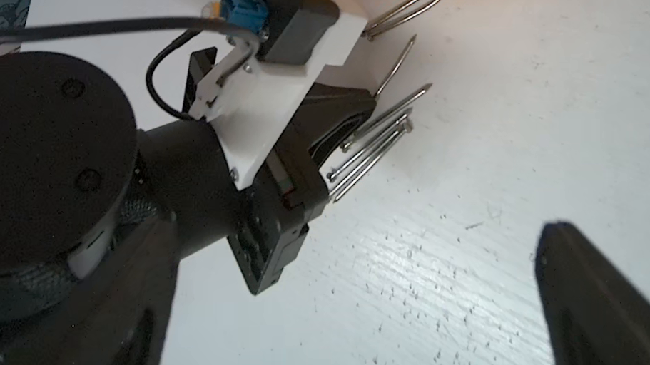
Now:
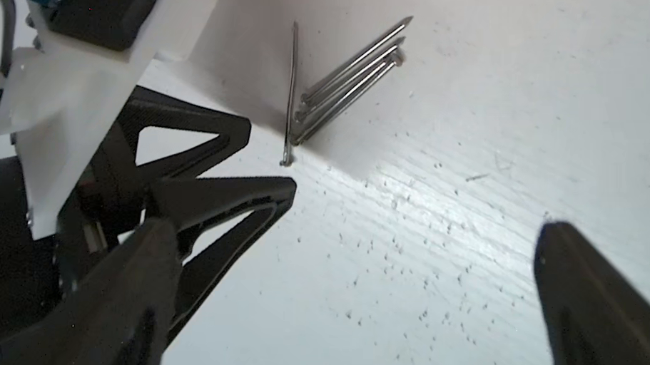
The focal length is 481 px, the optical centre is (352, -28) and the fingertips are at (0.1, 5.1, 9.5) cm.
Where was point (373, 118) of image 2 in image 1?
[390, 178]
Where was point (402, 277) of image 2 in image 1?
[419, 321]
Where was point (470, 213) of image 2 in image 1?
[470, 258]
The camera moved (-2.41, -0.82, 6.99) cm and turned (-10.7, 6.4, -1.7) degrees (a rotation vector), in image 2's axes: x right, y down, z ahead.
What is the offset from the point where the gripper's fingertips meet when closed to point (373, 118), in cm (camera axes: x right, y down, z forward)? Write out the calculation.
In image 1: (390, 178)
Lens distortion: small
With the camera's turn undone = (390, 178) rotated by (10.7, -6.4, 1.7) degrees = (331, 78)
Parallax in x = 331 - 373 = -42 px
Pixels from centre = 331 - 352 = -21 px
Depth = (focal length · move right - pixels from centre · move ahead) / parallax = (481 · (-2.41) - (-21) · 6.99) / (-42) = (-1159.21 - (-146.79)) / (-42) = -1012.42 / (-42) = 24.1 cm
Right of the camera ≈ 1.0 cm
Down from the camera ≈ 6.8 cm
From the fingertips = (right, down, depth) - fingertips = (1.0, 6.8, 24.1) - (0.1, 5.1, 9.5) = (0.9, 1.7, 14.6) cm
Between the fingers? no
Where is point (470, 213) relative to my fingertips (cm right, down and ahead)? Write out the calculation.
In image 1: (470, 258)
Lens distortion: small
With the camera's turn undone = (470, 258) rotated by (10.7, -6.4, 1.7) degrees = (400, 146)
Parallax in x = 400 - 470 = -70 px
Pixels from centre = 400 - 352 = 48 px
Depth = (focal length · move right - pixels from centre · move ahead) / parallax = (481 · (-2.41) - 48 · 6.99) / (-70) = (-1159.21 - 335.52) / (-70) = -1494.73 / (-70) = 21.4 cm
Right of the camera ≈ 5.2 cm
Down from the camera ≈ 10.0 cm
From the fingertips = (right, down, depth) - fingertips = (5.2, 10.0, 21.4) - (0.1, 5.1, 9.5) = (5.1, 4.9, 11.9) cm
Between the fingers? no
